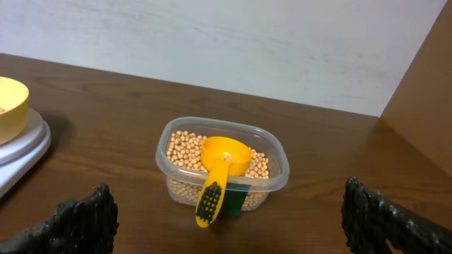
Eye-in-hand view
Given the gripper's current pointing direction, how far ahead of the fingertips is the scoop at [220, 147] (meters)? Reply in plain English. The scoop at [220, 147] lies ahead of the gripper tips, along the gripper axis, by 0.200 meters.
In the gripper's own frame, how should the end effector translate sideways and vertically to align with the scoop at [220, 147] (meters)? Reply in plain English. To center the scoop at [220, 147] on the tool axis, the gripper moves 0.006 meters left and 0.085 meters down.
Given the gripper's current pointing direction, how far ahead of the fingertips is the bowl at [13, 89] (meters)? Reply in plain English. The bowl at [13, 89] lies ahead of the gripper tips, along the gripper axis, by 0.208 meters.
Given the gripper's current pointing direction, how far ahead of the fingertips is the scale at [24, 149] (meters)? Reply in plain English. The scale at [24, 149] lies ahead of the gripper tips, along the gripper axis, by 0.159 meters.
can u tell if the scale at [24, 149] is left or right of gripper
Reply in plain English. Relative to the end effector, the scale at [24, 149] falls on the left.
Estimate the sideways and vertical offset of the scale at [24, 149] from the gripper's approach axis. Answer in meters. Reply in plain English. Aligning the claw with the scale at [24, 149] in the end effector's frame takes 0.237 meters left and 0.065 meters down.
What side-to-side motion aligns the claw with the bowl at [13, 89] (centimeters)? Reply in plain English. I need to move sideways to line up with the bowl at [13, 89], and the move is 27.0 centimeters left.
